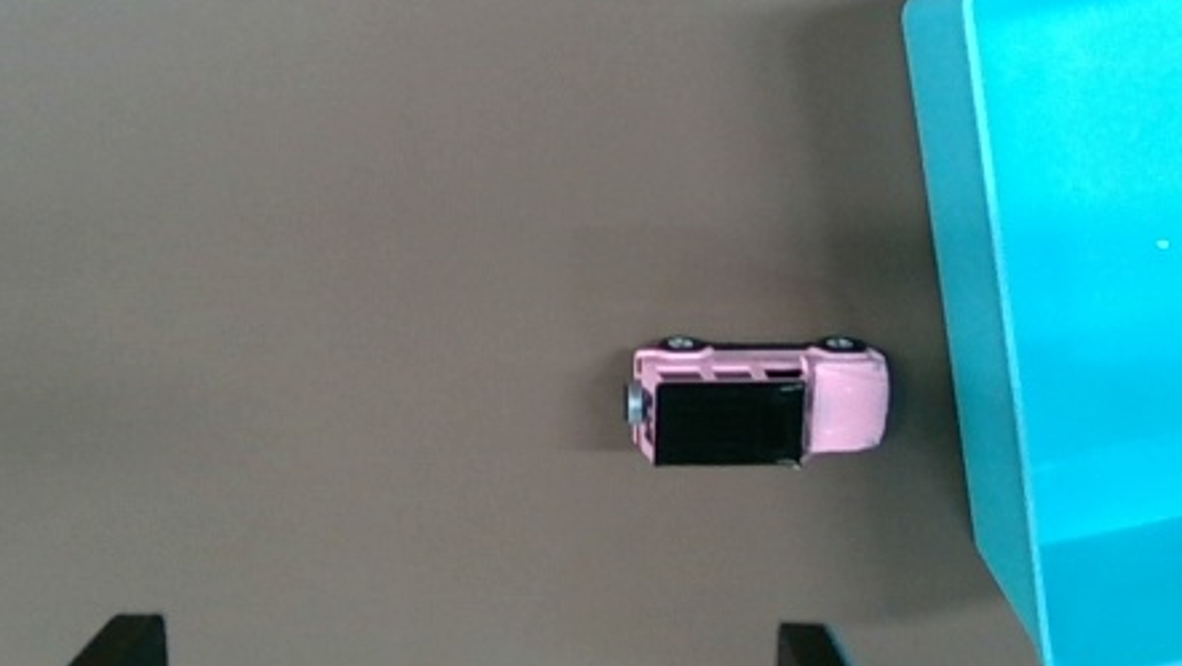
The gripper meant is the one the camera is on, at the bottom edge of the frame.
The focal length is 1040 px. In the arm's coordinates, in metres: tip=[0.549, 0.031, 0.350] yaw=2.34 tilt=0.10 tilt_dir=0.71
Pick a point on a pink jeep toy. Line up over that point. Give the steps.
Pink jeep toy: pixel (758, 402)
Spot straight below the gripper: (523, 231)
Offset right in the image ≈ 0.109 m
Offset up in the image ≈ -0.073 m
Image right, in the arm's axes = (cos(yaw), sin(yaw)) = (cos(2.34), sin(2.34)) = (-0.696, 0.718)
Image up, in the arm's axes = (-sin(yaw), cos(yaw)) = (-0.718, -0.696)
Move = offset right × image right + offset up × image up = 0.109 × (-0.696, 0.718) + (-0.073) × (-0.718, -0.696) = (-0.023, 0.129) m
Target = tip + move = (0.549, 0.031) + (-0.023, 0.129) = (0.526, 0.160) m
Length of the move = √((-0.023)² + 0.129²) = 0.131 m
Lined up to begin with (within 0.02 m)? 0.131 ≥ 0.02, so no
